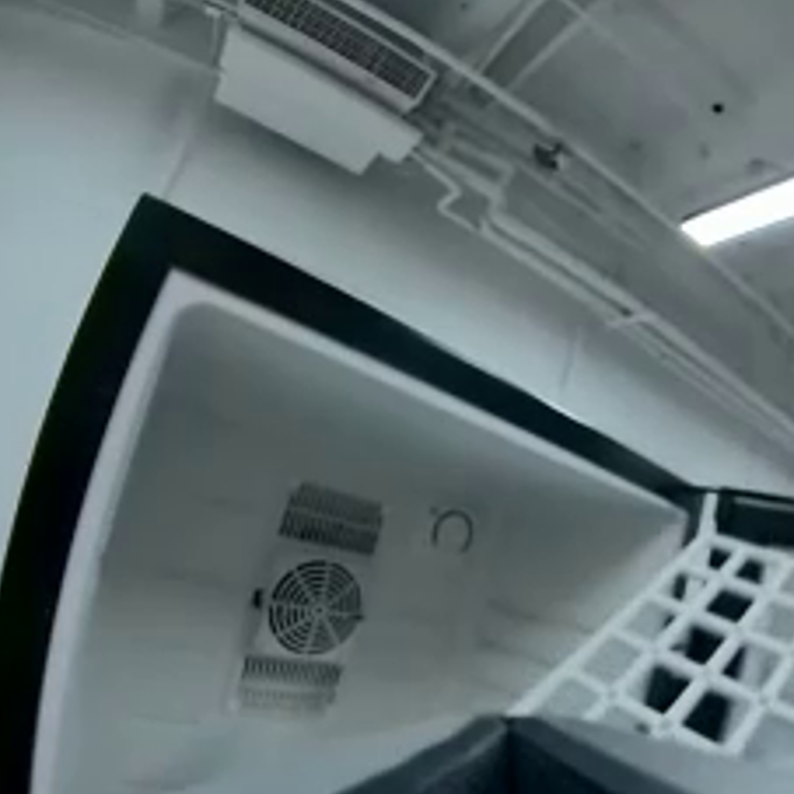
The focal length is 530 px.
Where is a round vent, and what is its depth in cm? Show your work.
Location: (313, 610)
Endpoints: (279, 643), (349, 574)
Size in pixels = √((349 − 279)² + (643 − 574)²) = 98 px
Physical size ≈ 8.2 cm
Depth = focal length × physical size / size in pixels = 530 × 8.2 / 98 = 44.3 cm
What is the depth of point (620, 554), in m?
0.43
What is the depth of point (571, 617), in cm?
44.6
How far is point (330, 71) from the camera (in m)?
2.03
